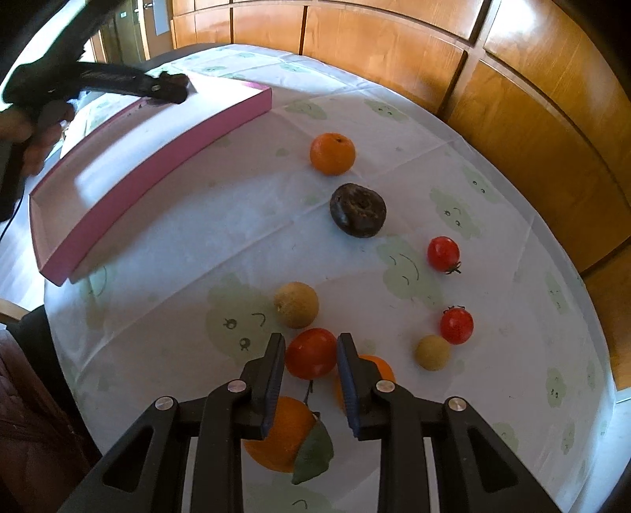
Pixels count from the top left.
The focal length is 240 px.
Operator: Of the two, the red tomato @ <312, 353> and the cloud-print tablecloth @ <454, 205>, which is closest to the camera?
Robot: red tomato
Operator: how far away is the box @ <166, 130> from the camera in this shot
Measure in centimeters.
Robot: 21.2
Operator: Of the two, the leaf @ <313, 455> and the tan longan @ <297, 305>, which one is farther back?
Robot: tan longan
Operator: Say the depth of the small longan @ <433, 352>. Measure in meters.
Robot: 0.133
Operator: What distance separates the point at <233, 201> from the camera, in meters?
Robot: 0.177
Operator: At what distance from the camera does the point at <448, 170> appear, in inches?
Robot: 9.3
